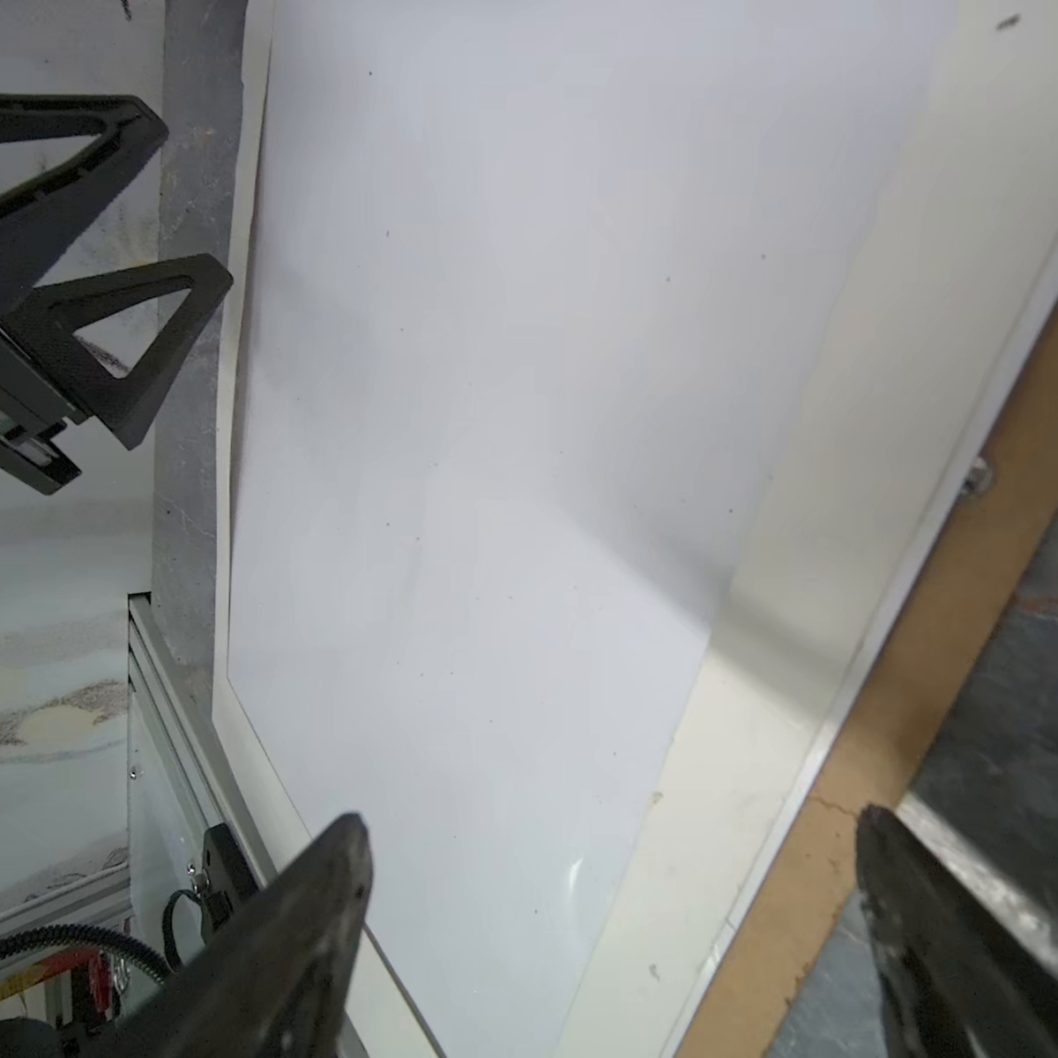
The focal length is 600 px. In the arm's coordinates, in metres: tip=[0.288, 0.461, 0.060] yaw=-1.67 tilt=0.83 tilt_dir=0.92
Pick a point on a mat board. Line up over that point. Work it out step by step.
Mat board: pixel (799, 642)
Where the gripper would land: (739, 754)
Gap right in the image ≈ 0.013 m
Gap up in the image ≈ 0.025 m
Image right, in the arm's axes = (cos(yaw), sin(yaw)) = (cos(-1.67), sin(-1.67)) = (-0.099, -0.995)
Image up, in the arm's axes = (-sin(yaw), cos(yaw)) = (0.995, -0.099)
Move = gap right * image right + gap up * image up = 0.013 * (-0.099, -0.995) + 0.025 * (0.995, -0.099) = (0.024, -0.015) m
New position = tip + move = (0.288, 0.461) + (0.024, -0.015) = (0.312, 0.446) m
Distance to move = sqrt(0.024^2 + (-0.015)^2) = 0.028 m
Lined up already (within 0.02 m)? 0.028 >= 0.02, so no
